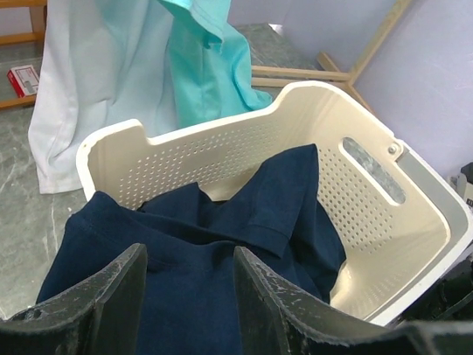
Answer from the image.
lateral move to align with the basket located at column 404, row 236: 265 mm to the right
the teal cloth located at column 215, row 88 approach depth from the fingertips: 399 mm
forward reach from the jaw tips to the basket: 172 mm
